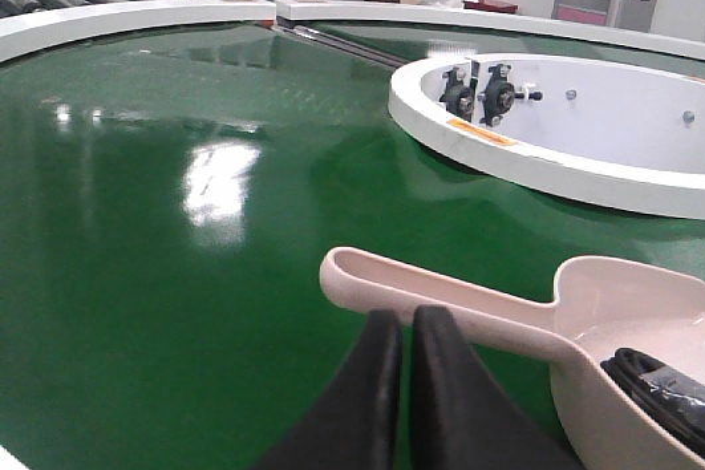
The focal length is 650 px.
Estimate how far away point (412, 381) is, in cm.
12.0
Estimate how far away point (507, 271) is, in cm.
49.7
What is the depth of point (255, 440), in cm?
31.3
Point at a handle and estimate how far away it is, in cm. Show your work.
Pixel: (361, 282)
Endpoints: (320, 269), (565, 339)
Size in pixels = √((565 − 320)² + (339 − 269)²) = 255 px
Real size ≈ 11.7 cm
Distance = focal length × real size / size in pixels = 650 × 11.7 / 255 = 29.8 cm
